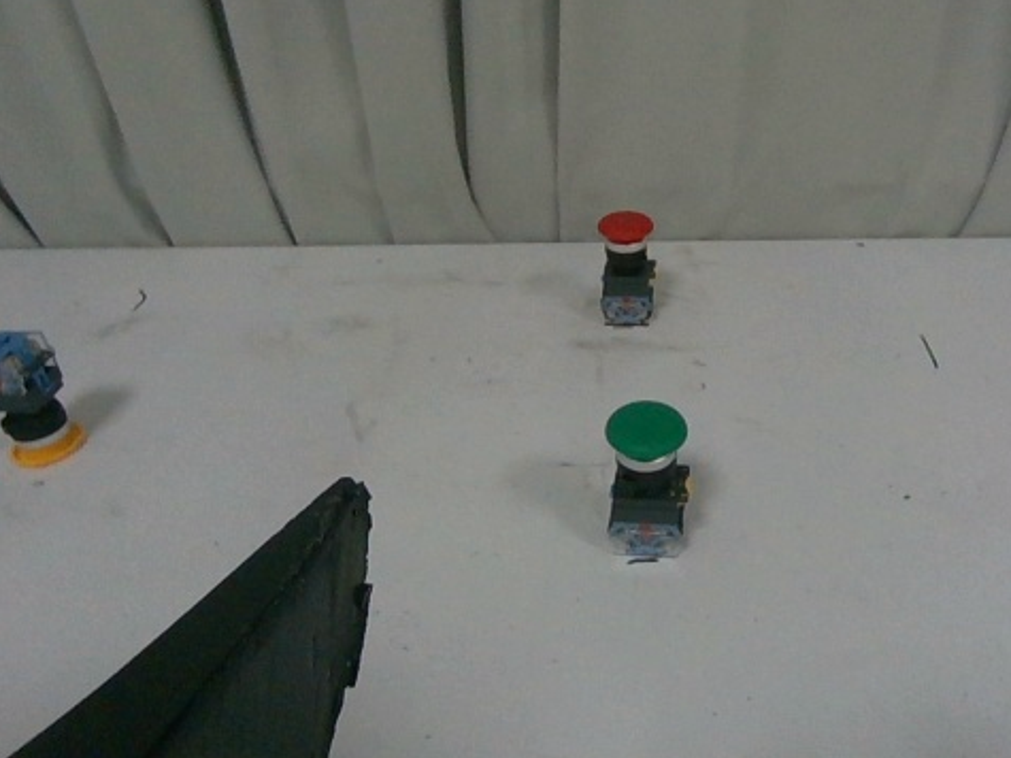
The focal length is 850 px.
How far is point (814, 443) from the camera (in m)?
0.496
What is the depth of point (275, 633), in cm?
7.7
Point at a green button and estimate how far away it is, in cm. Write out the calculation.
Position in the image: (645, 431)
Opposite edges: (605, 431), (686, 431)
Span in pixels = 686 − 605 = 81 px
Physical span ≈ 3.8 cm
Depth = focal length × physical span ÷ span in pixels = 850 × 3.8 ÷ 81 = 39.9 cm
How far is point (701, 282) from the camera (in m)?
0.658
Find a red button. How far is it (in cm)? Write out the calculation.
Position in the image: (626, 226)
Opposite edges: (599, 227), (652, 227)
Span in pixels = 652 − 599 = 53 px
Physical span ≈ 3.6 cm
Depth = focal length × physical span ÷ span in pixels = 850 × 3.6 ÷ 53 = 57.7 cm
